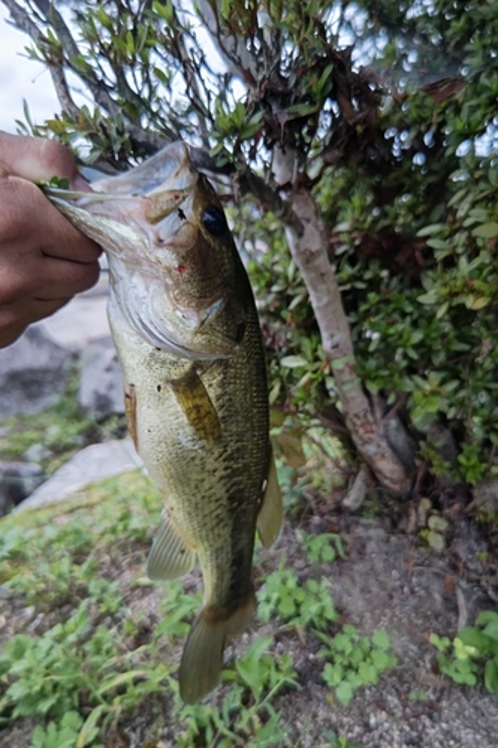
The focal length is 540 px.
- i need the depth for the rock located at x=85, y=471
- 61.5 inches
- Of the spot at x=412, y=35 and the spot at x=163, y=392, is the latter farther from the camera? Write 1 for yes and 0 for no.
- 0
- Camera distance of the spot at x=136, y=329?
- 20.9 inches
- distance from camera to the spot at x=244, y=440?
- 24.0 inches
